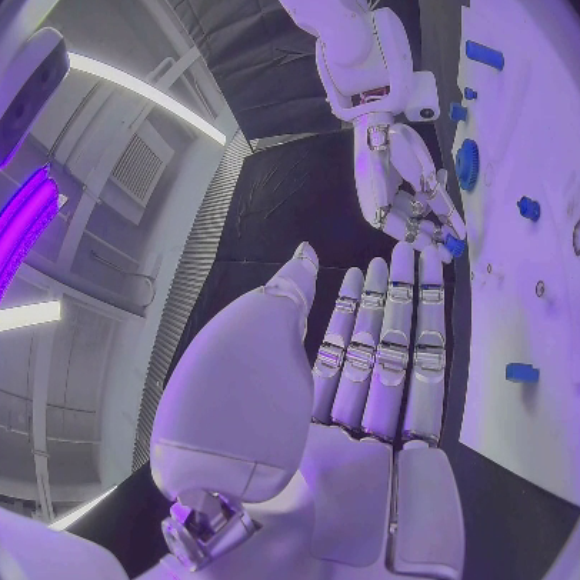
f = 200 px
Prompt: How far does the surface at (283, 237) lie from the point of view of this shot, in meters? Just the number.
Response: 1.01

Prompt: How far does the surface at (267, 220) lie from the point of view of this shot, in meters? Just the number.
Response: 1.11

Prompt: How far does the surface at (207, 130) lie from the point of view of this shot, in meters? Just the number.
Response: 1.64

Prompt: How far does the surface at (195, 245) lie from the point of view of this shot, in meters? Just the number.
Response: 1.47

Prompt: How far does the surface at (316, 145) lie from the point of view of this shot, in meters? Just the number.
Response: 1.16

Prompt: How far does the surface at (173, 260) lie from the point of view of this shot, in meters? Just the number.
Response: 1.52

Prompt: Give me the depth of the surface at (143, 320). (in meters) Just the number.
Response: 1.43

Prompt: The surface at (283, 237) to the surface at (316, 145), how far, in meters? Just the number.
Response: 0.61

